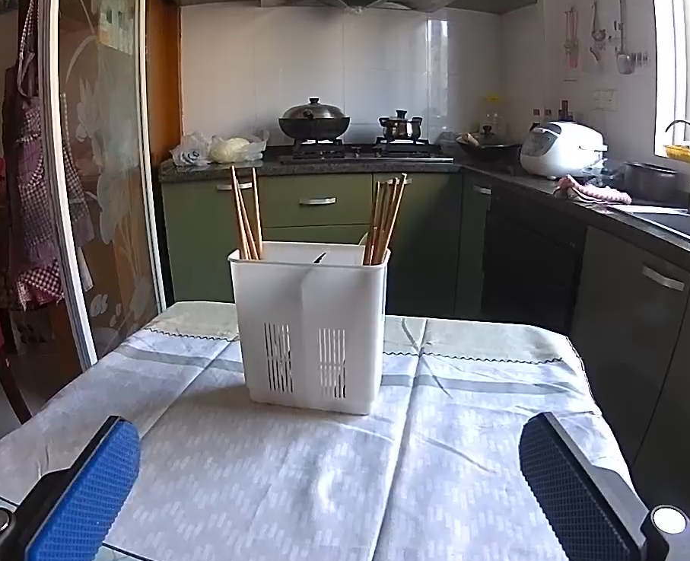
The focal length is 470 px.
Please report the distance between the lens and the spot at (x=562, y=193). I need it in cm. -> Estimated at 122.8 cm.
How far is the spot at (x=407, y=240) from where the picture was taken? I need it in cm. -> Somewhere near 201.7 cm.
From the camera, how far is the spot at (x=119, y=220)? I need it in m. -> Approximately 1.360 m.
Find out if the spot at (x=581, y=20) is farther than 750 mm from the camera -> Yes
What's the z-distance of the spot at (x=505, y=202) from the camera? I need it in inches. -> Somewhere near 61.7 in.
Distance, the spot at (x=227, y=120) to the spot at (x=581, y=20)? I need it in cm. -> Around 178.3 cm, point to point.
